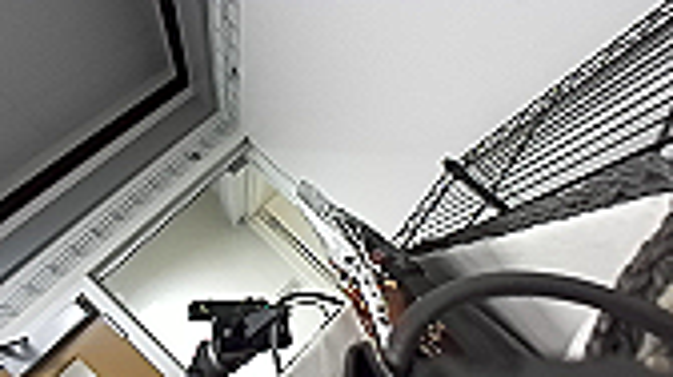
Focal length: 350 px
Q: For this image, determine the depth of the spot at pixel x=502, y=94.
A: 70 cm.
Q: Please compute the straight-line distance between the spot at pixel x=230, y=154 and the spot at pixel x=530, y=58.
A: 139 cm.
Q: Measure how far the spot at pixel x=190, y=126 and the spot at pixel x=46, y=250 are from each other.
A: 78 cm.
